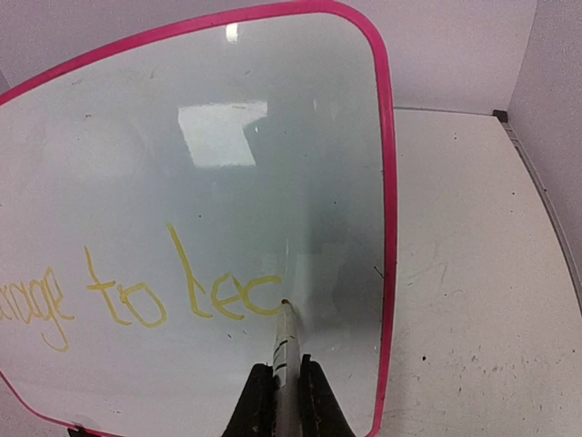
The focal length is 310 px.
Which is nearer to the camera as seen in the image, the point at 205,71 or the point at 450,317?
the point at 205,71

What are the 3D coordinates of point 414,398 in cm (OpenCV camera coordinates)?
(11.4, 15.5, 22.7)

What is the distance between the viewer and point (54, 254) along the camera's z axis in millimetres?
148

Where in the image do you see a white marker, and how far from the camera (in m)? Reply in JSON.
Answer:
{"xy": [285, 341], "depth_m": 0.110}

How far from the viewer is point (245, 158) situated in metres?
0.127

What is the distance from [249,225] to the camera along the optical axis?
13.7cm

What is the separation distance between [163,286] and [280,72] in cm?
11.6

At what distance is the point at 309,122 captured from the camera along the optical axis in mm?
122

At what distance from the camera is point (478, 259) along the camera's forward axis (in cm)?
30.1

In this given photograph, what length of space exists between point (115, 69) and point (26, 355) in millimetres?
237

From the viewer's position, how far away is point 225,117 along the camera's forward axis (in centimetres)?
12.2

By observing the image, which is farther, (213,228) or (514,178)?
(514,178)

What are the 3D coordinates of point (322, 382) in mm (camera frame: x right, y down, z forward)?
(11, 45, 78)

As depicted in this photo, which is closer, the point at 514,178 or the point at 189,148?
the point at 189,148

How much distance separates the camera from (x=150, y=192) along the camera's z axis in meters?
0.134

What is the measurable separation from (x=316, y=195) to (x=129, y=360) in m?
0.155

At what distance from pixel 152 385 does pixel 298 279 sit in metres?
0.127

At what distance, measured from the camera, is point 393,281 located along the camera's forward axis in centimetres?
14.6
